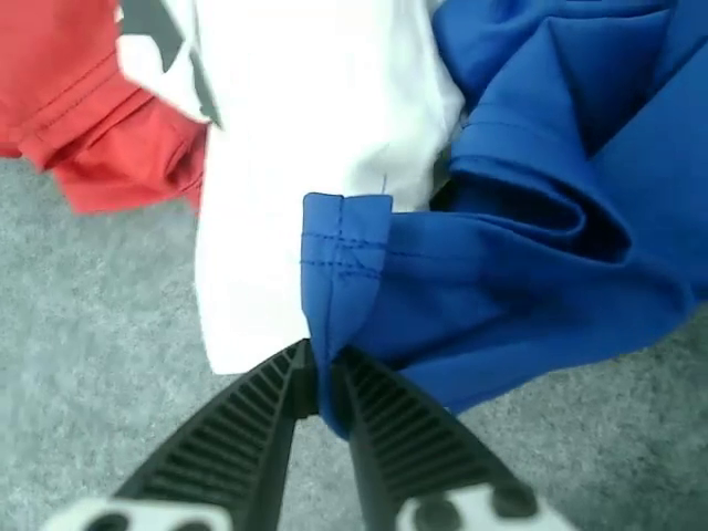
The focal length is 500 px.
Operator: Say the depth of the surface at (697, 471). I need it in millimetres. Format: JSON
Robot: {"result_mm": 208}
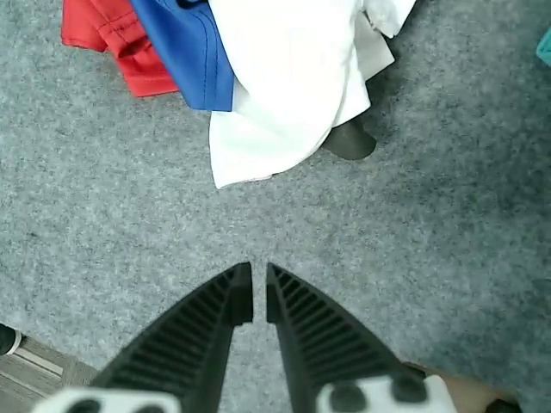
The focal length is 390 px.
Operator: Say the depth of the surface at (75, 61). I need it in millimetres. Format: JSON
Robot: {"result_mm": 283}
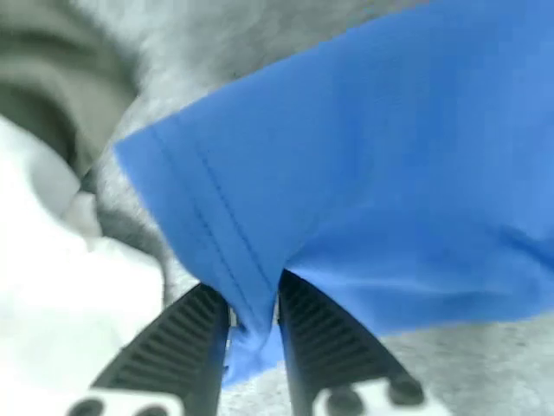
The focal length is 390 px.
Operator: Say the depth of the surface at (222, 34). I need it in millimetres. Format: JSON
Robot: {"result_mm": 142}
